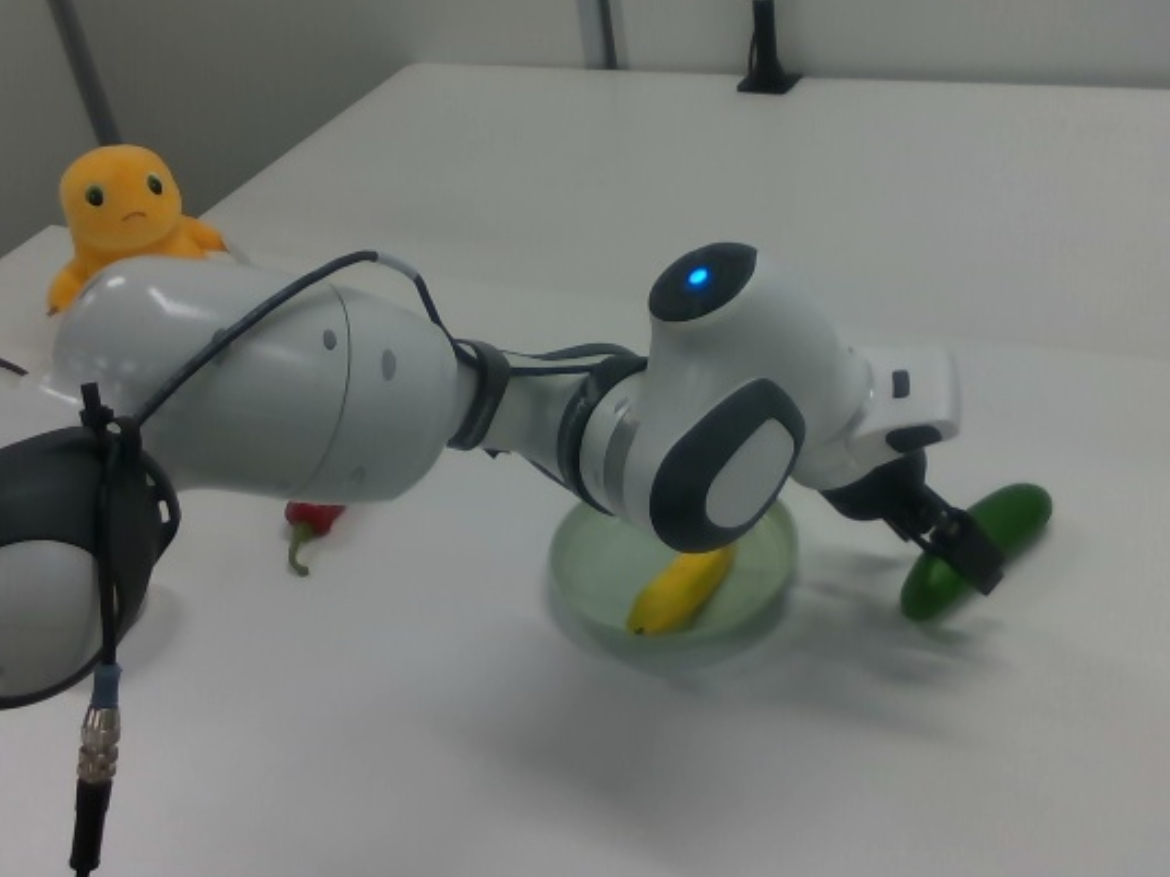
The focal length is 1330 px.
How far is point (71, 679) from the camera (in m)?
0.534
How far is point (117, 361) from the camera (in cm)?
56.3
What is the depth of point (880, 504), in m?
0.871
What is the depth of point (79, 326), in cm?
57.4
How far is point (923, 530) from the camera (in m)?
0.894
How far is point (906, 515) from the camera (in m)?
0.887
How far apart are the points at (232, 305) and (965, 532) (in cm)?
51.2
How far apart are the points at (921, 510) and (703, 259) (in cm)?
24.9
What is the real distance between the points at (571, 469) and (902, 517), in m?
0.243
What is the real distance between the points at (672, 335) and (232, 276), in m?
0.264
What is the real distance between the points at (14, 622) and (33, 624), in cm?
0.7
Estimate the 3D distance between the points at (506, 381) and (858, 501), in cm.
25.1
